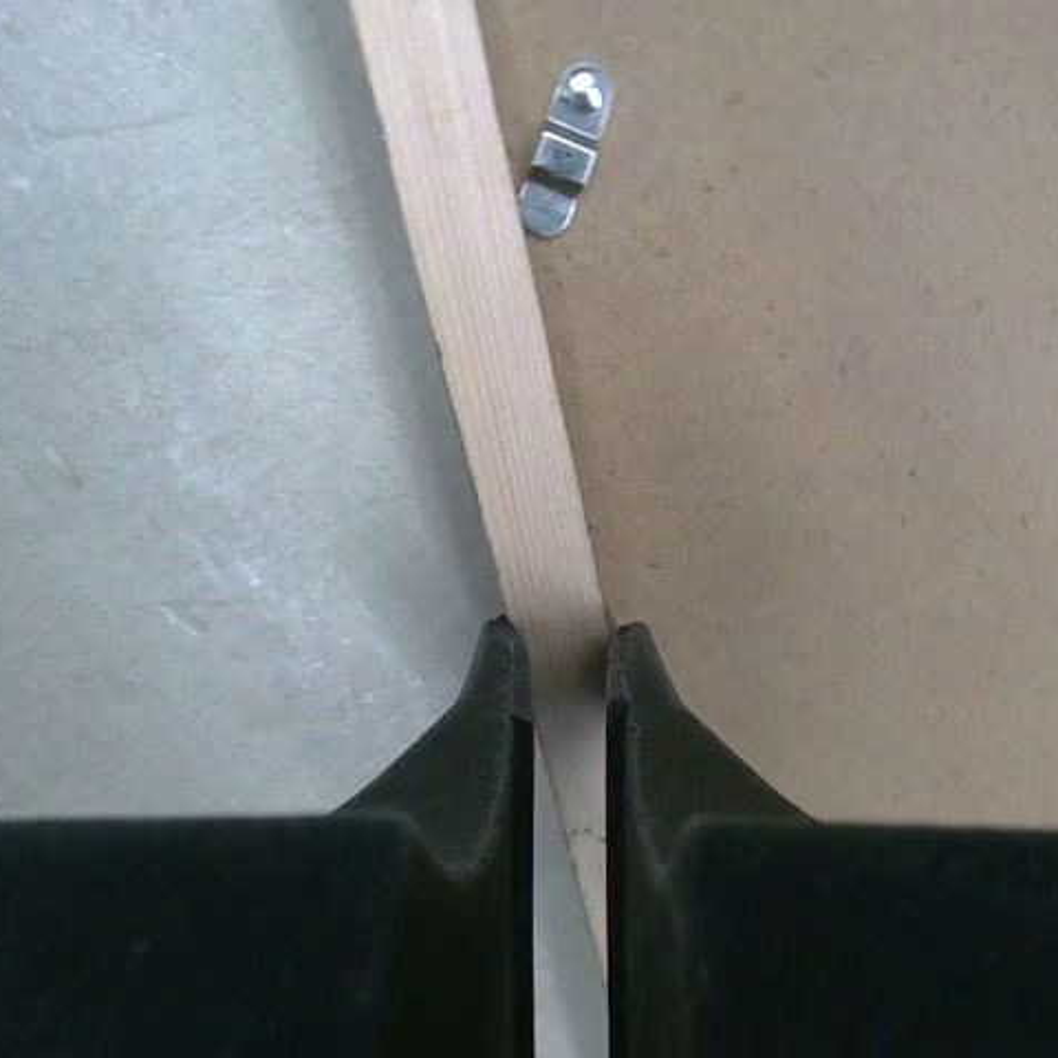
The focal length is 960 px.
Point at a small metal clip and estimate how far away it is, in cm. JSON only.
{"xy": [563, 164], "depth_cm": 13.1}
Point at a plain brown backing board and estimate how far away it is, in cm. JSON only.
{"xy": [1017, 276], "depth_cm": 14.7}
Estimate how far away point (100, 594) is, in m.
0.155
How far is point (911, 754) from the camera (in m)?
0.175
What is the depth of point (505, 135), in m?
0.130
